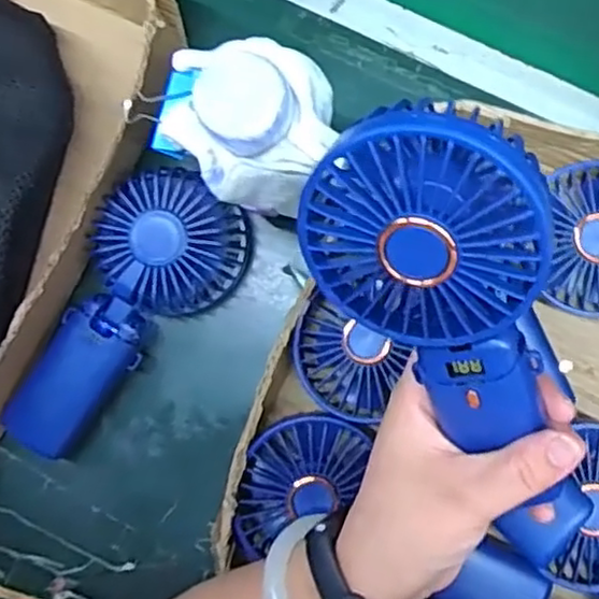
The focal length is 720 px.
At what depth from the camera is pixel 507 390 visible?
27.8cm

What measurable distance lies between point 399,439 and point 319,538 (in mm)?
59

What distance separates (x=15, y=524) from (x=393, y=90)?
0.346 m

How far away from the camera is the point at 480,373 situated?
0.279 meters

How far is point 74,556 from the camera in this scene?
0.455 meters

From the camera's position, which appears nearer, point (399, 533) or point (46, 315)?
point (399, 533)

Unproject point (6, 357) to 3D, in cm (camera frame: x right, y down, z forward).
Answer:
(-15.7, 3.0, 41.6)

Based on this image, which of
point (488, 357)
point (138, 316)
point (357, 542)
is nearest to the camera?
point (488, 357)

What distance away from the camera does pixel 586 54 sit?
0.480 metres

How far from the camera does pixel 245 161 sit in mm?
333

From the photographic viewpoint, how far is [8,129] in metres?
0.429

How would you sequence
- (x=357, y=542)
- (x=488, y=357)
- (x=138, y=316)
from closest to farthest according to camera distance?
1. (x=488, y=357)
2. (x=357, y=542)
3. (x=138, y=316)

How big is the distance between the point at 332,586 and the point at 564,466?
11.1 centimetres

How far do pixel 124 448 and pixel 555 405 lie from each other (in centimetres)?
26.6

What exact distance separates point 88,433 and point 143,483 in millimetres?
45

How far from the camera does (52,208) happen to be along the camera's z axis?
1.532 ft

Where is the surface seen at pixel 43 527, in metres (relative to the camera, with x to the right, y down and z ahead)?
(-0.147, 0.131, 0.455)

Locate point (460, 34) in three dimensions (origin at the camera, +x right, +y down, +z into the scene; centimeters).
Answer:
(11.0, -18.0, 46.6)

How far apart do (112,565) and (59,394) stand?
10.6cm

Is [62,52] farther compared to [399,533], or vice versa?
[62,52]

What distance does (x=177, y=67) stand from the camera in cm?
34.8

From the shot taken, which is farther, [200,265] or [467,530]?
[200,265]

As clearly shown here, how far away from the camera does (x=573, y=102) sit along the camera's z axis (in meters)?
0.450
